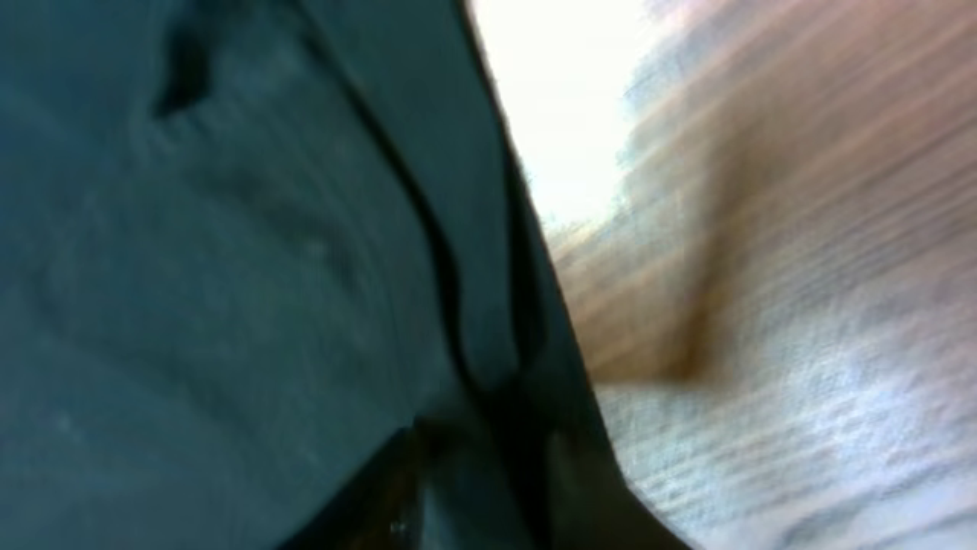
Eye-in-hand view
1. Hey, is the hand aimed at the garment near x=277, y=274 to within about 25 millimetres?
no
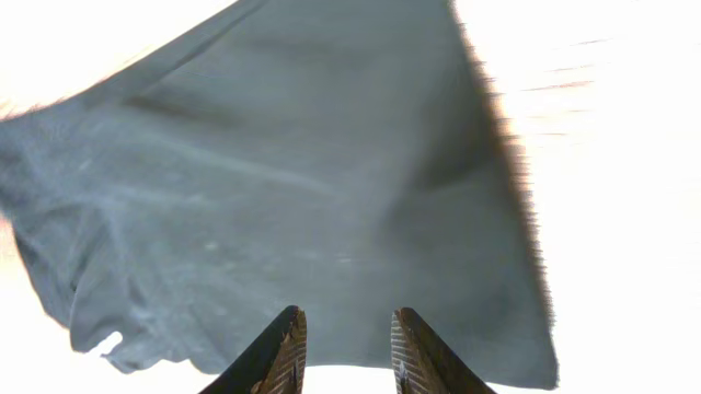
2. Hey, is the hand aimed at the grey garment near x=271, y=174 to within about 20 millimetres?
no
